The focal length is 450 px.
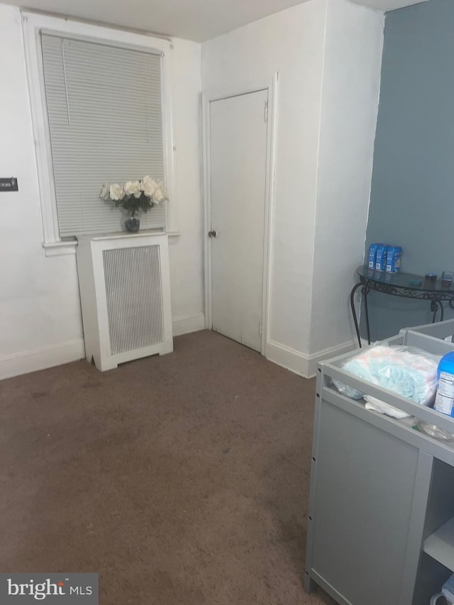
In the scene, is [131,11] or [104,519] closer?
[104,519]

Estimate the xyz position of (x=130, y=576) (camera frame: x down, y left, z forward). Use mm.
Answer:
(1045, 366, 1712)

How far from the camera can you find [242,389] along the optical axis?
3.16 m

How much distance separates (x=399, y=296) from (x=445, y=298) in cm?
47

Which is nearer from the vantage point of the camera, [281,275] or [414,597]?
[414,597]

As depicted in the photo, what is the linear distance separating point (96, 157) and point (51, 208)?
1.70 ft

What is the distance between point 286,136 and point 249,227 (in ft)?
2.52

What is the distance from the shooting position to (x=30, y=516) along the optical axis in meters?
2.01

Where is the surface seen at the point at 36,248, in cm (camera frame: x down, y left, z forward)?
(-39, 139, 328)

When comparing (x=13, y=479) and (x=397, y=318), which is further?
(x=397, y=318)

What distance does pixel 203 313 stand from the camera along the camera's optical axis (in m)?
4.30

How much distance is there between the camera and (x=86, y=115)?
3268mm

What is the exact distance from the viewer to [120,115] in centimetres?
343

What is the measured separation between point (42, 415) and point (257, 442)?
1.37 m

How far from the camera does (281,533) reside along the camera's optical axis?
1.92m

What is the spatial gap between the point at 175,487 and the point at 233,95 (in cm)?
283

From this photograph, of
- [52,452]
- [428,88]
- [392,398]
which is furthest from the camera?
[428,88]

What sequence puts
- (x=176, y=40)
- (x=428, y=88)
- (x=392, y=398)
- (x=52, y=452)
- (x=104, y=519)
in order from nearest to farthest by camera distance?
(x=392, y=398), (x=104, y=519), (x=52, y=452), (x=428, y=88), (x=176, y=40)

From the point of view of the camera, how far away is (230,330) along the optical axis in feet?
13.3

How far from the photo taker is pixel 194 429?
8.75ft

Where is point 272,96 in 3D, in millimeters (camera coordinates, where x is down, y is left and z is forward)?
(-1442, -321, 3152)

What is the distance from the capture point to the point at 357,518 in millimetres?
1398

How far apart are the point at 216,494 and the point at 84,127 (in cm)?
266
